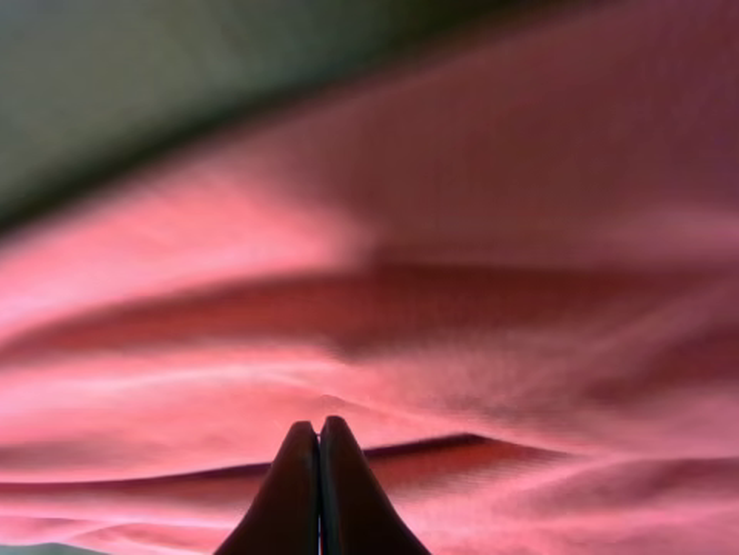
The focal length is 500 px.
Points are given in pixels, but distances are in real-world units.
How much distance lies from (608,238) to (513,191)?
0.87 inches

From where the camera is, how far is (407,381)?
5.32 inches

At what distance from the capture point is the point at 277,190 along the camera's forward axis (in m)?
0.117

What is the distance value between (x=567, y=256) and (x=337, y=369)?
64 mm

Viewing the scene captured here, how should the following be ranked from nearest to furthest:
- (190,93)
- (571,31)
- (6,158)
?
(571,31), (190,93), (6,158)

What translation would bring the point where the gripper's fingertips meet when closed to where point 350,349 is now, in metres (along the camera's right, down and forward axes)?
(0.005, -0.015, 0.039)

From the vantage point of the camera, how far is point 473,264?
0.119 meters

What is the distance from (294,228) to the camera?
0.400 feet

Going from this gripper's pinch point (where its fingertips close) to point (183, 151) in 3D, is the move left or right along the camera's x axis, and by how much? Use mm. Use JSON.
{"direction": "left", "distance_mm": 35}

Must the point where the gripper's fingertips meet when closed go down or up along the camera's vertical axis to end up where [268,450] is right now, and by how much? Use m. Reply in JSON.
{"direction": "down", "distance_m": 0.024}

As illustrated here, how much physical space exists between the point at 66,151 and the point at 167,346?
0.063m

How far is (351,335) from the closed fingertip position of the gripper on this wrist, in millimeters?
42

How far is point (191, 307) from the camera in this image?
0.142 meters

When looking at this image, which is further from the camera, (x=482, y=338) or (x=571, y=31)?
(x=482, y=338)

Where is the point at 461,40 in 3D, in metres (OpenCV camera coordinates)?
(0.017, -0.044, 0.095)

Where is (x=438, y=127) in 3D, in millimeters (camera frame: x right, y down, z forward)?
(14, -30, 103)

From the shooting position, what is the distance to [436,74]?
9.8 centimetres

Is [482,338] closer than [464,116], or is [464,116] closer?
[464,116]

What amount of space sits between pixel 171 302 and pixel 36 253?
0.159 feet

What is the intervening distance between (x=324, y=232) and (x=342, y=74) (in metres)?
0.036

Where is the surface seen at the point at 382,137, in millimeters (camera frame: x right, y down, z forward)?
(3, -29, 107)

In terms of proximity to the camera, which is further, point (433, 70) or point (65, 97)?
point (65, 97)

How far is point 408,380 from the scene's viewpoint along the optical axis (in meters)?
0.135

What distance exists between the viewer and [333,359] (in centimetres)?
13.6

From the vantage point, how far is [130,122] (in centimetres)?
11.9

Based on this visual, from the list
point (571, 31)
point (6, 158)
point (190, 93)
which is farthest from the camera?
point (6, 158)

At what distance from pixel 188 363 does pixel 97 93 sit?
0.264 feet
